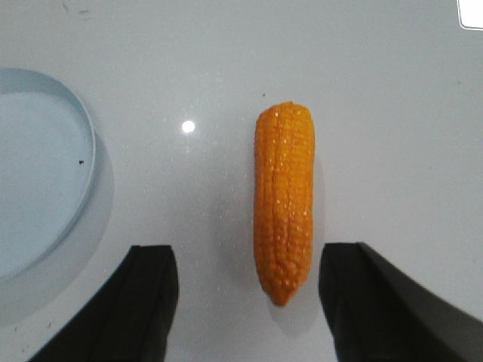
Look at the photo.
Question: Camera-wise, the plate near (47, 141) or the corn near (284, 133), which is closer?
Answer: The corn is the nearer one.

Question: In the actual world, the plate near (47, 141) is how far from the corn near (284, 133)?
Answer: 8 inches

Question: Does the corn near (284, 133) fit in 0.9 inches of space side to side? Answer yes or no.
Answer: No.

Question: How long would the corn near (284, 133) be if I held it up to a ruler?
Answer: It measures roughly 5 inches.

